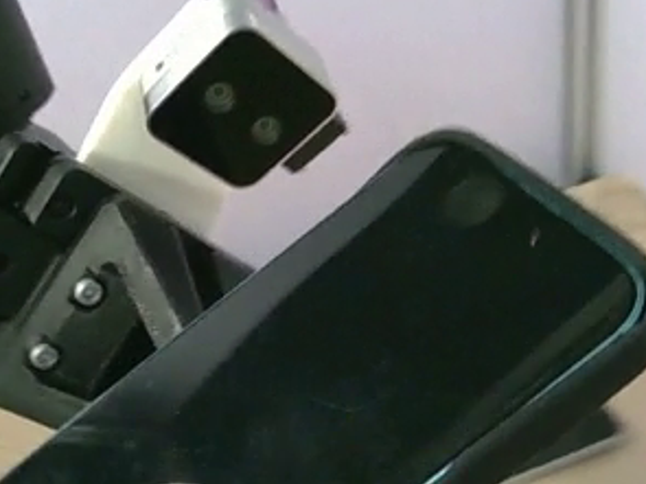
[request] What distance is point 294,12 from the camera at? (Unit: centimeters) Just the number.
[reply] 74.7
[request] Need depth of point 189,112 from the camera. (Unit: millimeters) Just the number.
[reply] 230
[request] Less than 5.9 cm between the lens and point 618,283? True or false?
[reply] false
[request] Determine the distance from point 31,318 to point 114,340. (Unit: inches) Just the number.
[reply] 0.9
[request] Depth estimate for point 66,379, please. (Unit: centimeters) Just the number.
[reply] 22.3
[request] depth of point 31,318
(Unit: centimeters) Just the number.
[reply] 22.3
